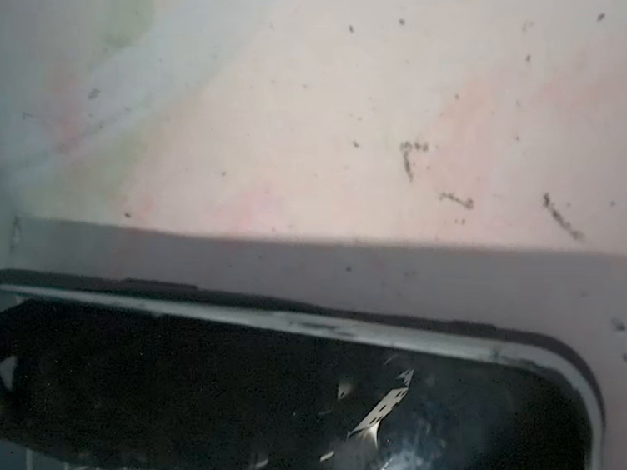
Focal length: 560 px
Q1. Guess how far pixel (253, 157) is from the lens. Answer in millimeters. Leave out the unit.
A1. 127

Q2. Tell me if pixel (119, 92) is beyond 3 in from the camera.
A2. Yes.

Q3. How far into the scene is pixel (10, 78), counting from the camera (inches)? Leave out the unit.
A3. 6

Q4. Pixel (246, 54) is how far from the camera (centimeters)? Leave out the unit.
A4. 13

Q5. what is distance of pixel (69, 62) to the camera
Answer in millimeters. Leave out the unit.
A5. 154

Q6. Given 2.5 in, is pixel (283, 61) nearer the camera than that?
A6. No.

